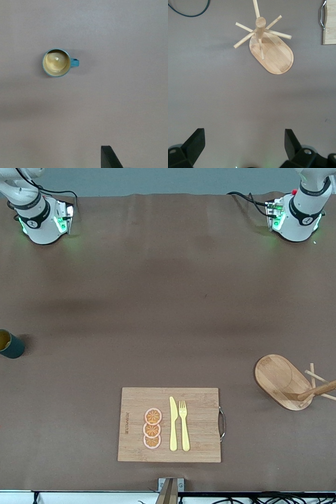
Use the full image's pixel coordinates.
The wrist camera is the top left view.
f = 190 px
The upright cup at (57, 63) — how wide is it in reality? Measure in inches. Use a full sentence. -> The estimated width of the upright cup at (57, 63) is 3.7 inches.
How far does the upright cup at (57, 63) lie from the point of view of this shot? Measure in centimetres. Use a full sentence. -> The upright cup at (57, 63) has a depth from the camera of 63.7 centimetres.
